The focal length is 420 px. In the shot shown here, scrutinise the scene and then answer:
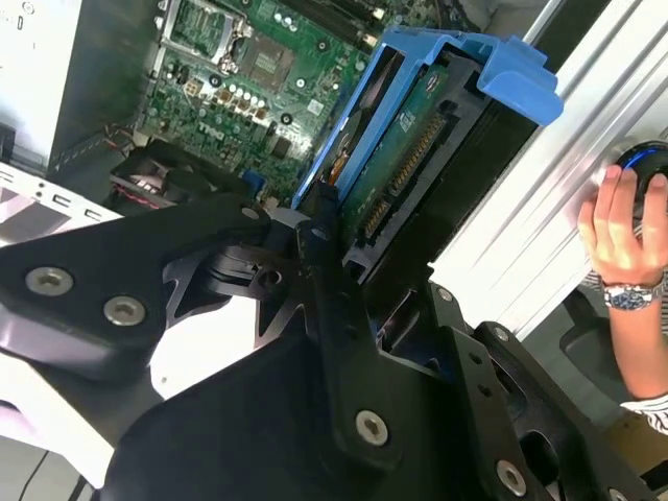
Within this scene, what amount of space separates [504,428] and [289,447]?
41mm

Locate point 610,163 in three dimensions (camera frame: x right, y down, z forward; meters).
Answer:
(0.296, -0.091, 0.436)

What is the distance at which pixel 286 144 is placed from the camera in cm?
41.7

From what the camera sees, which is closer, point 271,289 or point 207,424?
point 207,424

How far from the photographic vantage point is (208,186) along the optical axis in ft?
1.144

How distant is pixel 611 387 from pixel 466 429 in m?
0.736

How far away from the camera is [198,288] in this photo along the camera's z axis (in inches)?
3.99

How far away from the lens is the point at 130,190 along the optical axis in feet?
0.951

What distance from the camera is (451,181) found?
11.3 centimetres

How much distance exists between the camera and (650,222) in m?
0.393

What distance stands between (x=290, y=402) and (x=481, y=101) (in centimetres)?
8.5

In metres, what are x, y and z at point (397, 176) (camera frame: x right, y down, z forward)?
(0.018, -0.020, 0.117)

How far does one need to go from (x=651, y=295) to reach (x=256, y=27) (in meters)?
0.527

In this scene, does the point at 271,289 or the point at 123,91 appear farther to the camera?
the point at 123,91

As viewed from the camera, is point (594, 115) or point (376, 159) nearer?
point (376, 159)

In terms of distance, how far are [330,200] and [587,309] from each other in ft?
2.690

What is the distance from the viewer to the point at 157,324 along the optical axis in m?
0.068

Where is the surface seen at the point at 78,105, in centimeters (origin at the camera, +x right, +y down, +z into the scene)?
(-17.7, -10.0, 28.6)

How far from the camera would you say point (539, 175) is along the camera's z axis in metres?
0.452

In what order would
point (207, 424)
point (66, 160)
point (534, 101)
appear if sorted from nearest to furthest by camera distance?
point (207, 424)
point (534, 101)
point (66, 160)

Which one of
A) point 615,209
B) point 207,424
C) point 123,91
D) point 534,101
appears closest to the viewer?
point 207,424

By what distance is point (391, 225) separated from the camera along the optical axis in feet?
0.395

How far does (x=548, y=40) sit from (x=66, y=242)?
0.257 m
